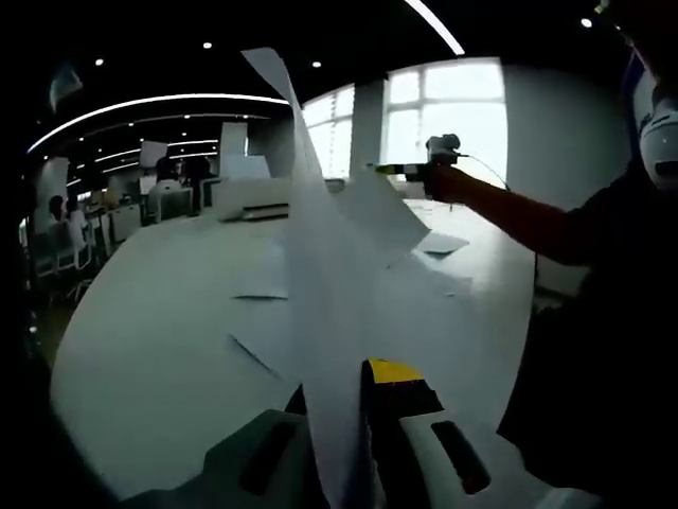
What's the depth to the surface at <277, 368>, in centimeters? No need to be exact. 15 centimeters
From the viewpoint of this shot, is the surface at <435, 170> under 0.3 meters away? Nope
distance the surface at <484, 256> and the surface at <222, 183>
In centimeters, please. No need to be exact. 84 centimeters
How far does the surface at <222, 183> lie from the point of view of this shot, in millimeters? 662 millimeters
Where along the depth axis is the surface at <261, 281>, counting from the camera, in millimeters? 294 millimeters
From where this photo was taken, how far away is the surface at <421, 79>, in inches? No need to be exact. 90 inches
